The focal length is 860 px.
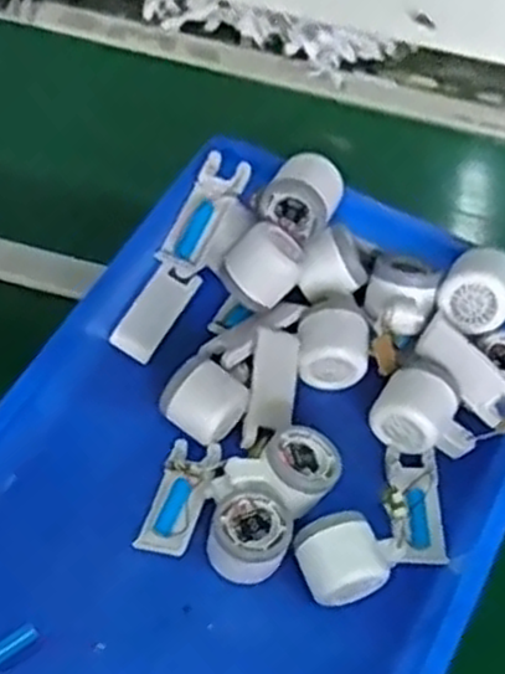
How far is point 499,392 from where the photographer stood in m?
0.728

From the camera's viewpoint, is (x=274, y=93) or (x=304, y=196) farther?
(x=274, y=93)

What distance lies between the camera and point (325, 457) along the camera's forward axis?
0.670m

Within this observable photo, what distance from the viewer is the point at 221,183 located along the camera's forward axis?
792mm

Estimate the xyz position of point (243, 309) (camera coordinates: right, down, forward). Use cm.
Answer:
(-1.0, -2.1, 79.4)

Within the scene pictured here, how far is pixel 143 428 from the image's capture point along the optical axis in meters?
0.713

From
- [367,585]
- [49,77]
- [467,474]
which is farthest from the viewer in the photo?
[49,77]

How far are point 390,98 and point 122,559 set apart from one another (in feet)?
1.982

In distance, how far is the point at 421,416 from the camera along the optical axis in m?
0.722

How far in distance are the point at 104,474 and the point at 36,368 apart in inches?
4.02

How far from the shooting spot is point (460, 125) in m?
1.020

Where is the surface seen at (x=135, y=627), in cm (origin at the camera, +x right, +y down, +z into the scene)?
(-8.3, 21.1, 59.7)

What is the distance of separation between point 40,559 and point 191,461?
0.476 feet

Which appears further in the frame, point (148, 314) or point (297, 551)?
point (148, 314)

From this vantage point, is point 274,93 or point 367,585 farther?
point 274,93

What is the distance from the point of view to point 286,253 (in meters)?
0.764

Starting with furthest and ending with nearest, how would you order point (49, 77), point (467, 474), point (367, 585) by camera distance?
point (49, 77) > point (467, 474) > point (367, 585)

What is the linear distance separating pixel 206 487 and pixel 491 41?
478mm

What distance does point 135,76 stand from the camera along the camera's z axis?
98.2cm

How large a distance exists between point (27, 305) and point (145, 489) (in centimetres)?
21.6

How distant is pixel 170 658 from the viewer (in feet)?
1.927

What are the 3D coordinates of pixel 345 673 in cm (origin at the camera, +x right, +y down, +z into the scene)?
(6.9, 24.0, 59.6)

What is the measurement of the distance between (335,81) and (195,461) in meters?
0.499
